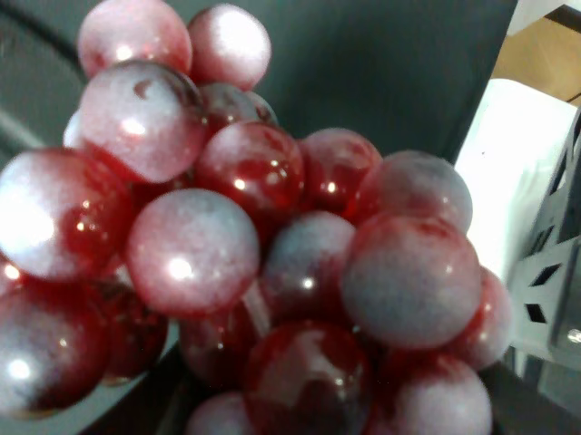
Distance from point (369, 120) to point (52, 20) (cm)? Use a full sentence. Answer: From point (52, 20) to point (369, 120) it is 21.5 centimeters.
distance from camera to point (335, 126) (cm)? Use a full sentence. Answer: The camera sees point (335, 126) at a depth of 38.7 centimeters.
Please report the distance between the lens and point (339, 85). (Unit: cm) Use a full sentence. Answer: The range from the camera to point (339, 85) is 38.9 centimeters.
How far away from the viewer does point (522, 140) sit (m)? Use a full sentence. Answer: The distance between the lens and point (522, 140) is 0.591 meters.
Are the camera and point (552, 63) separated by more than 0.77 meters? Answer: Yes.
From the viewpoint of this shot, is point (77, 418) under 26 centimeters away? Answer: No.
